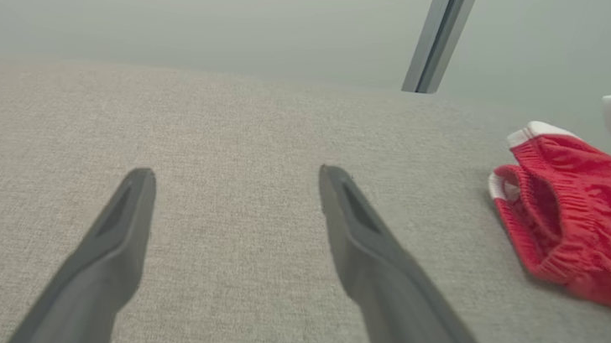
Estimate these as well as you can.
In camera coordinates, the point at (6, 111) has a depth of 0.298 m.
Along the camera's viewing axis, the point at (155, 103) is 0.346 m out.
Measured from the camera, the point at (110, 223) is 0.081 m away.
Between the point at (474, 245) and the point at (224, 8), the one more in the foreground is the point at (474, 245).
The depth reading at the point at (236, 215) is 0.249 m.
